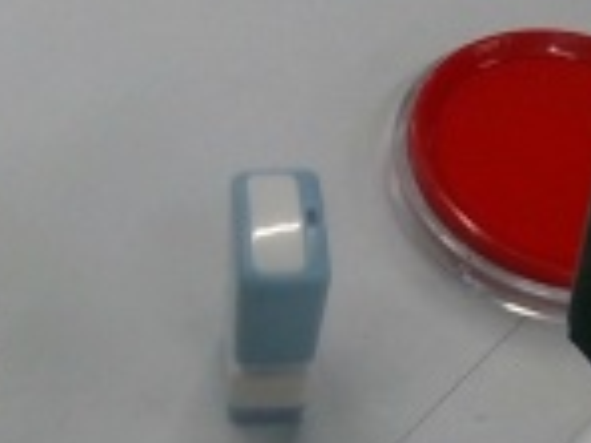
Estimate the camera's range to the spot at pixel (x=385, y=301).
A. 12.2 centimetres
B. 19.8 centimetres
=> B
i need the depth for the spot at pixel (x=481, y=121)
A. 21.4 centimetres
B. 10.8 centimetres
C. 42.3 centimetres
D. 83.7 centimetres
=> A
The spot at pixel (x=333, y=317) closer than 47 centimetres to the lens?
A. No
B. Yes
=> B
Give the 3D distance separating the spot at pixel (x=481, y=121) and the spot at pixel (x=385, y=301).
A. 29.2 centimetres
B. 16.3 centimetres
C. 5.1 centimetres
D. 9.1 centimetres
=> C
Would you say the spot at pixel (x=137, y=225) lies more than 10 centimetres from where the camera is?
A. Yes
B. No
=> A
